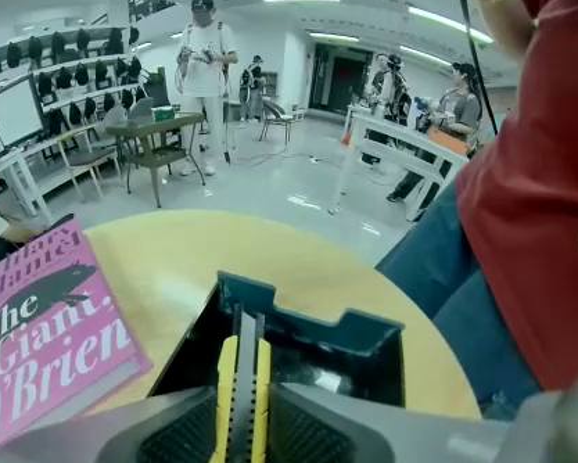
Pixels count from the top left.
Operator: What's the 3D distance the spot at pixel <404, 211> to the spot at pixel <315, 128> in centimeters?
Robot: 308
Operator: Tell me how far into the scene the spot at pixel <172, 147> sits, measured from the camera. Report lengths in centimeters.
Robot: 173
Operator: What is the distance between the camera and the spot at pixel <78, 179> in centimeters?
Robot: 195
